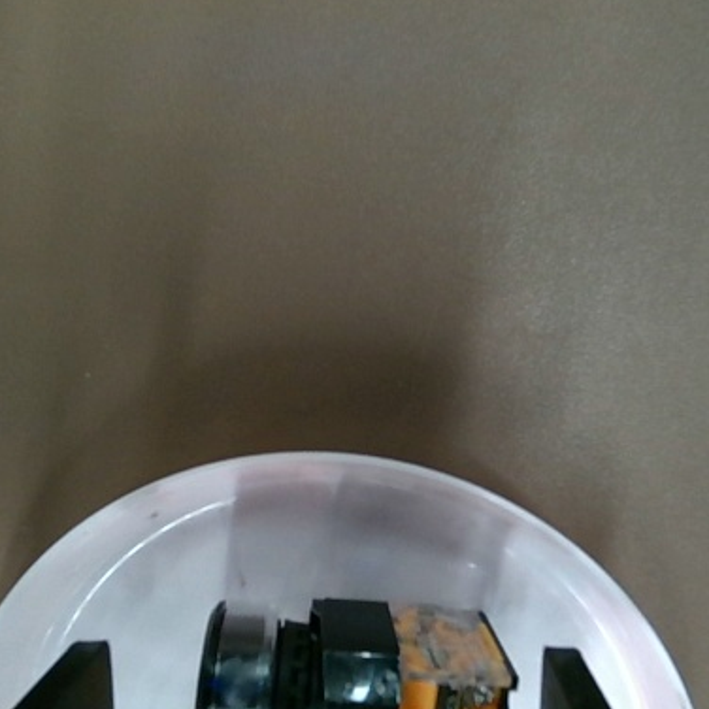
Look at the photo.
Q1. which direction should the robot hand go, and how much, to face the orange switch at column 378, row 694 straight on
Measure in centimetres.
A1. 1.0cm right and 0.2cm down to line up with the orange switch at column 378, row 694.

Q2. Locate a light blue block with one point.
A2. The camera can't see the light blue block from here.

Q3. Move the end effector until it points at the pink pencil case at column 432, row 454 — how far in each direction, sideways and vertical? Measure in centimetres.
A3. I can't tell, because I don't see any pink pencil case.

